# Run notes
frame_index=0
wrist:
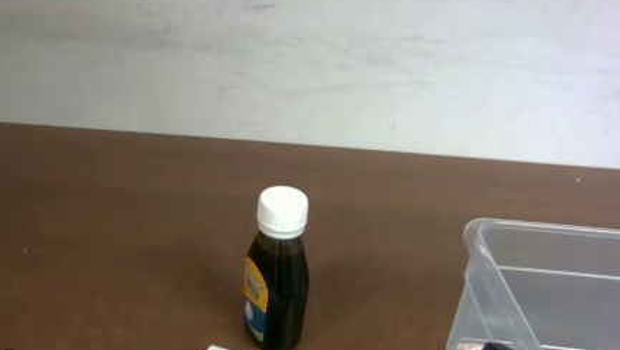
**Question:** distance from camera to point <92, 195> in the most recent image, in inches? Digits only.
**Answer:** 18.4

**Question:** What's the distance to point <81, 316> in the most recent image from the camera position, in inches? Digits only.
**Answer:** 12.4

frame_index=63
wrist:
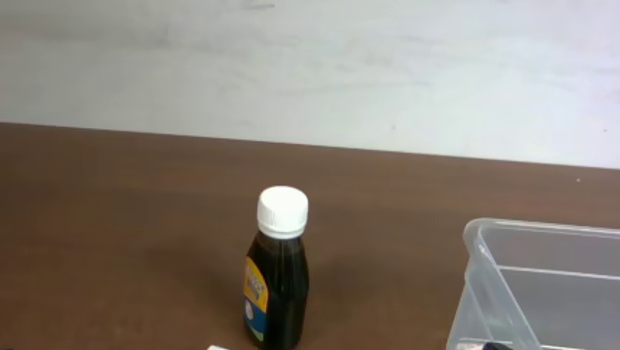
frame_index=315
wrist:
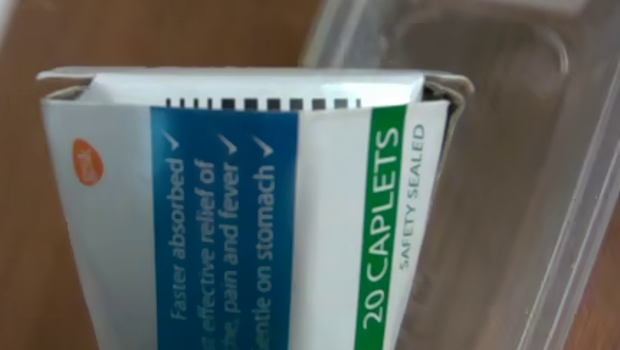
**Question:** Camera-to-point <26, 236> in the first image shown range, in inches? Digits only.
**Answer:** 15.4

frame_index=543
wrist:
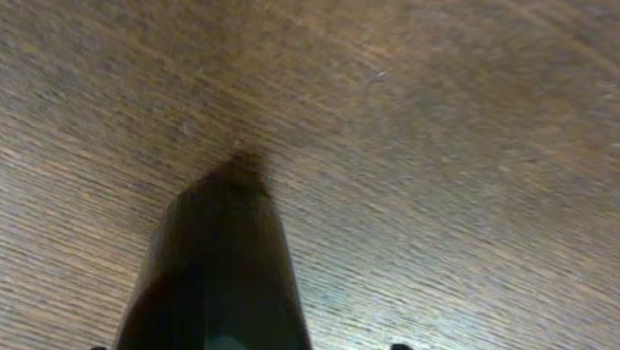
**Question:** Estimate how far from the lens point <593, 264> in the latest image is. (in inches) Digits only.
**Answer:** 5.7

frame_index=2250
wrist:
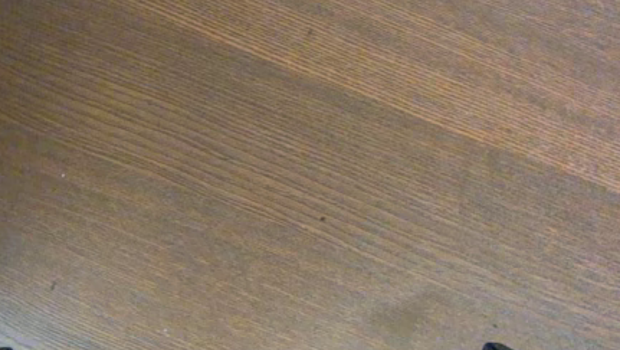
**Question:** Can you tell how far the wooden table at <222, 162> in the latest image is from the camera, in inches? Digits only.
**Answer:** 13.1

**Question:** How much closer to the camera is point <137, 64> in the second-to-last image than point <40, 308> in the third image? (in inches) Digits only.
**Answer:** 9.6

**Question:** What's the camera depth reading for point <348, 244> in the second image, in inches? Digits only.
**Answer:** 17.3

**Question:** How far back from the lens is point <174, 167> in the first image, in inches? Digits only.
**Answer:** 21.3

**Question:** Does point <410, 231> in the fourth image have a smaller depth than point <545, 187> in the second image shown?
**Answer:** Yes

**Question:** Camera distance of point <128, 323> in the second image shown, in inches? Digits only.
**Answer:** 12.5

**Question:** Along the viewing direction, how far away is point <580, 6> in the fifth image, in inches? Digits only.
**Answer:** 14.3

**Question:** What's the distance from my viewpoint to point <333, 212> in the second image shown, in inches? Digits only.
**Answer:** 19.2

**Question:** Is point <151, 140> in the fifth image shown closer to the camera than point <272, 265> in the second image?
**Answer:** No

